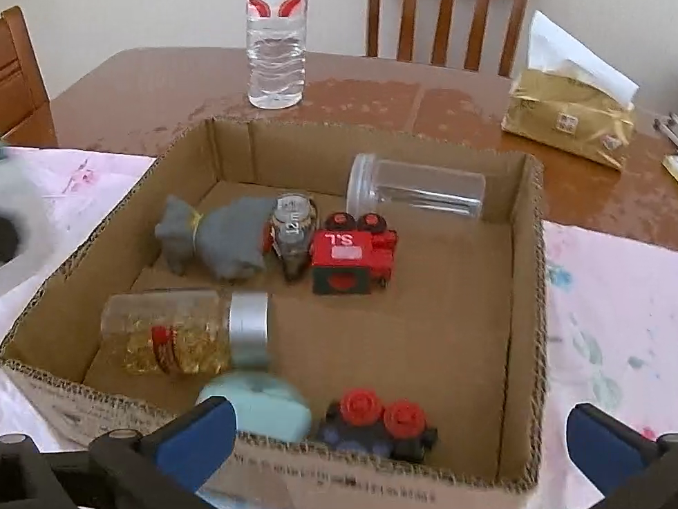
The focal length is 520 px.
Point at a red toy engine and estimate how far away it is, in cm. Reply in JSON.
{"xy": [352, 252], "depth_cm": 30.4}
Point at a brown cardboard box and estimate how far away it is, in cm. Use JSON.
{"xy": [453, 340], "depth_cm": 29.7}
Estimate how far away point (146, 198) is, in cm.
30.1
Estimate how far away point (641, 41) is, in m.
1.084
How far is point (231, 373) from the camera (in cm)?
24.9
